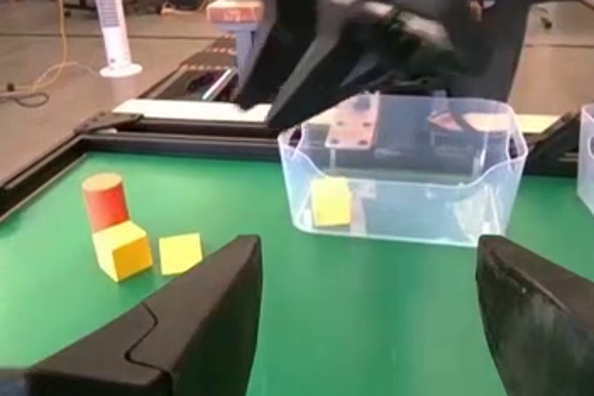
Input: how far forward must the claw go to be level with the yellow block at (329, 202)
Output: 0.31 metres
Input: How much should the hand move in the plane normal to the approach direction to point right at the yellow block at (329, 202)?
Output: left: 0.01 metres, then down: 0.12 metres
